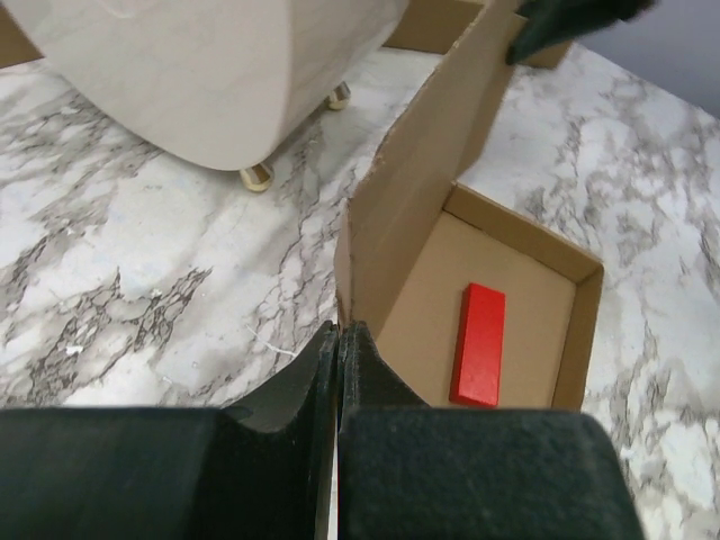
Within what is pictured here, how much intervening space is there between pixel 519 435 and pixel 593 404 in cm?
32.5

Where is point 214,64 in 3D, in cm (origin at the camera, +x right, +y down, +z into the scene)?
(-8.0, -11.3, 23.4)

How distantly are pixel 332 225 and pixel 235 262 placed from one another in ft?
0.260

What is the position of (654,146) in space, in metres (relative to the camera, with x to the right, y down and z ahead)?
(0.327, -0.146, 0.491)

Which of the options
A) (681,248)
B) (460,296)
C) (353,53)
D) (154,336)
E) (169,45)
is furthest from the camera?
(681,248)

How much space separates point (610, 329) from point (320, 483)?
0.347 m

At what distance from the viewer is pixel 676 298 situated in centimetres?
37.9

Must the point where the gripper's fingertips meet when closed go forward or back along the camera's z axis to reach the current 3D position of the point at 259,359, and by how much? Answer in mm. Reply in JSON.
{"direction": "forward", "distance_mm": 127}

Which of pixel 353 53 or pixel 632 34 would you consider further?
pixel 632 34

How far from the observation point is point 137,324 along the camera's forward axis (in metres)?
0.271

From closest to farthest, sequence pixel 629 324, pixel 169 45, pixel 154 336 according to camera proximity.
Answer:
pixel 169 45 < pixel 154 336 < pixel 629 324

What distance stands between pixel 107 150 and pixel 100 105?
0.105 feet

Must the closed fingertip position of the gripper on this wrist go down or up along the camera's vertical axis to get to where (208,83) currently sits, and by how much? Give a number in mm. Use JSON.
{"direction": "up", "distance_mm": 127}

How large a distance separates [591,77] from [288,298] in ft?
1.592

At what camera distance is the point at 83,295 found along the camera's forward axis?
0.896 ft

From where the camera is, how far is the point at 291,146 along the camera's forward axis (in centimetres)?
37.4

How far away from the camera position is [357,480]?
0.031 meters

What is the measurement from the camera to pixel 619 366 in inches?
12.99

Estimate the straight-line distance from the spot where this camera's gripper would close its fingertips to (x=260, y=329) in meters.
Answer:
0.150

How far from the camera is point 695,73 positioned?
57.5 centimetres

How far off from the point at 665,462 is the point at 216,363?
12.08 inches

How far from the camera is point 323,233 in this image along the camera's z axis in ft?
1.100

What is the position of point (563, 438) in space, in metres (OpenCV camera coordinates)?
(0.015, 0.012, 0.032)

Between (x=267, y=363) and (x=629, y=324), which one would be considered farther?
(x=629, y=324)

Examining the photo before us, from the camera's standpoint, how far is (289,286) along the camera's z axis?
30.6cm

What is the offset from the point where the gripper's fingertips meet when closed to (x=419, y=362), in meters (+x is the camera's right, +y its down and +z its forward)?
(0.044, 0.039, 0.146)

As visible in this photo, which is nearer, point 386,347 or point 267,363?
point 267,363
